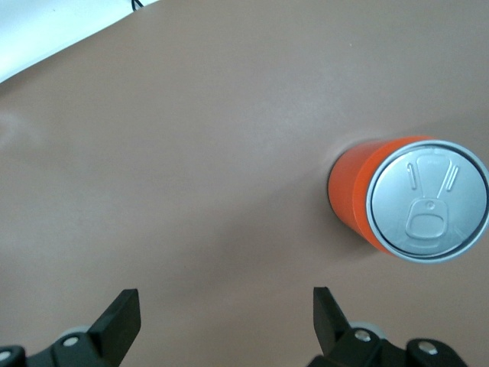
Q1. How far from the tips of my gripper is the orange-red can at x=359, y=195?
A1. The separation between the fingertips and the orange-red can at x=359, y=195 measures 12.1 inches.

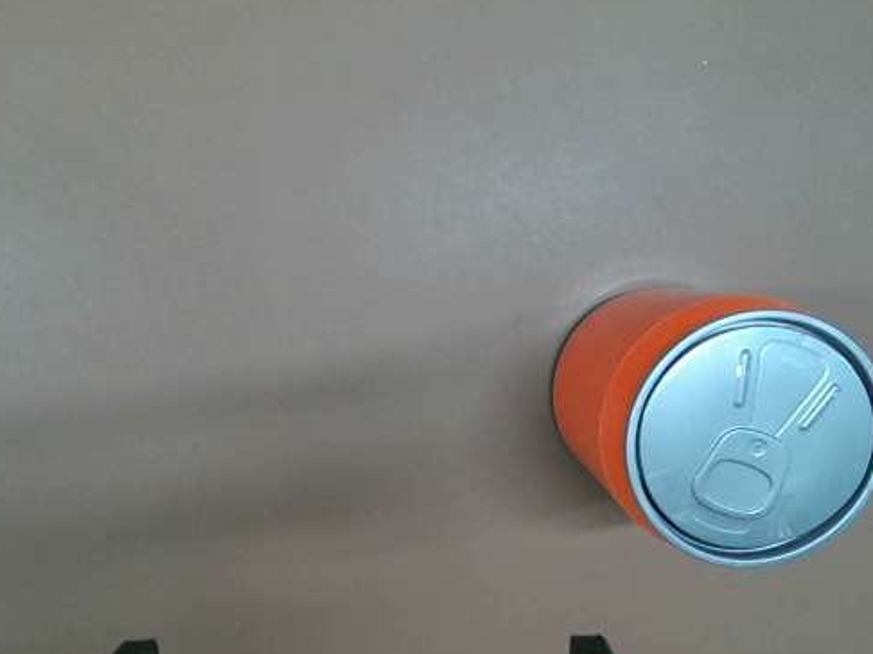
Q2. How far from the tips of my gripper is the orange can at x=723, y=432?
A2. The separation between the fingertips and the orange can at x=723, y=432 measures 13.3 inches.

